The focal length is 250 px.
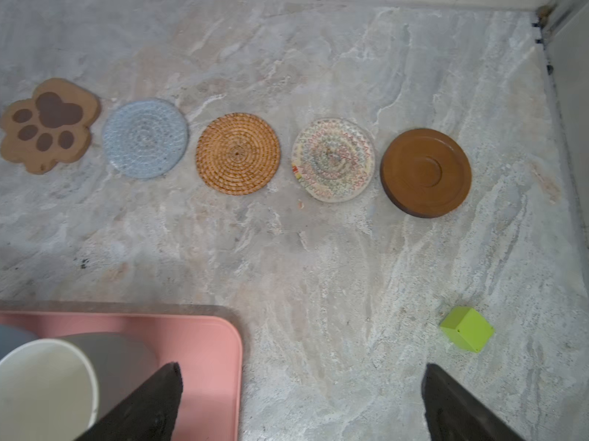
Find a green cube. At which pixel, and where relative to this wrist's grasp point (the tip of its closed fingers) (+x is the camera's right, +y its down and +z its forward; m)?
[466, 334], offset (0.172, 0.052, 0.149)

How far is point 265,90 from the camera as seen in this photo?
1.154 ft

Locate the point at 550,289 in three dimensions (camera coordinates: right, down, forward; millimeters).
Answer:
(299, 75, 282)

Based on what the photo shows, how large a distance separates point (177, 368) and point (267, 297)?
0.19 meters

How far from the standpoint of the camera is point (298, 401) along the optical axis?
0.25 meters

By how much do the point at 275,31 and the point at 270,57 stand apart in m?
0.04

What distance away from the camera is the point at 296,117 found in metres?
0.34

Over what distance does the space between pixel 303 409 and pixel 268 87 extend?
1.224 ft

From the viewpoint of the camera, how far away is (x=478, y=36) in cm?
37.3

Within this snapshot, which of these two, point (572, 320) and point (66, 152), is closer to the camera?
point (572, 320)

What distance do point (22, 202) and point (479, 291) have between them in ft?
1.86

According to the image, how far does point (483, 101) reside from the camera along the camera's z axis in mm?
346

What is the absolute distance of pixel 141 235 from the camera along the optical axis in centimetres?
30.0

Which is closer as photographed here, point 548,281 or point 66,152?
point 548,281

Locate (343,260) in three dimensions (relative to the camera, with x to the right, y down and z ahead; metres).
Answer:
(0.058, 0.044, 0.290)

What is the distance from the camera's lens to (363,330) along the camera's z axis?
0.885 feet

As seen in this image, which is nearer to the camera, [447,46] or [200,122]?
[200,122]

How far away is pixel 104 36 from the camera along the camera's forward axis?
386mm
